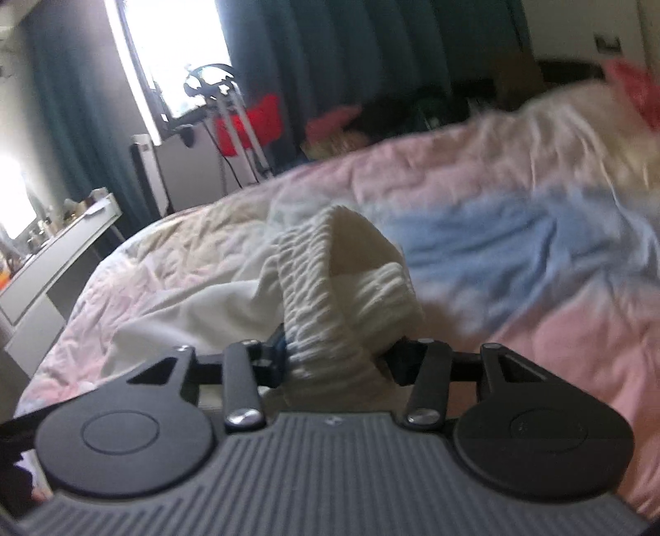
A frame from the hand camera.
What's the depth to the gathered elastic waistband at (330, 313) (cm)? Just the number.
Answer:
11.2
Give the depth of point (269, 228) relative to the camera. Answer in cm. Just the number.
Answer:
51.8
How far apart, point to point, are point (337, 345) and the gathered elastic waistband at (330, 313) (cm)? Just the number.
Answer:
1.3
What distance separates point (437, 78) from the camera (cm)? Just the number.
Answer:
149.8
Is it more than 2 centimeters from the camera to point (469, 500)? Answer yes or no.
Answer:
yes
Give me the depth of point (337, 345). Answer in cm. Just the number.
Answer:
10.6
